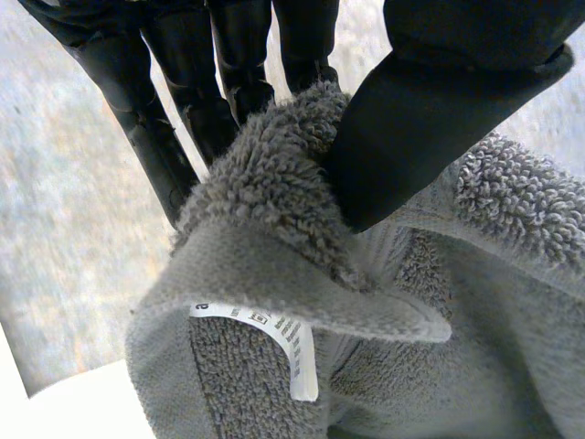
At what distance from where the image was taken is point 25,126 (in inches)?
23.25

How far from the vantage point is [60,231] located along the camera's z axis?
0.617 m

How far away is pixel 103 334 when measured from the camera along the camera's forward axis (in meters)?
0.647

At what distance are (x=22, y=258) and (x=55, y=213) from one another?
0.305ft

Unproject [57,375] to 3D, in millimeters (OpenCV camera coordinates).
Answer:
(-421, 272, 633)

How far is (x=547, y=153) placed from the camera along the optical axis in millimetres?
849

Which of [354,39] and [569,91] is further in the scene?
[569,91]

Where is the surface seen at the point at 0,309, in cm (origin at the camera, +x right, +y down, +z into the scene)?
(-49.8, 14.8, 60.5)

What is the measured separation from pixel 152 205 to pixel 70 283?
0.195 meters

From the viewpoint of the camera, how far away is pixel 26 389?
614 mm

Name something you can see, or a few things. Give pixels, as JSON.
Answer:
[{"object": "white care label", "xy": [299, 351]}]

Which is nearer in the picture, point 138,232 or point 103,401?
point 103,401

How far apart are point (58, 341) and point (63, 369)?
0.052 metres

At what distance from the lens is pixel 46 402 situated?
57.6cm

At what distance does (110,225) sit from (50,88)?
0.810 feet

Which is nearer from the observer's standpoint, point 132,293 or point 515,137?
point 132,293

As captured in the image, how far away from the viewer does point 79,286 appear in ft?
2.070

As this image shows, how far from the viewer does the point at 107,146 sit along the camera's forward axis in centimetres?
62.3
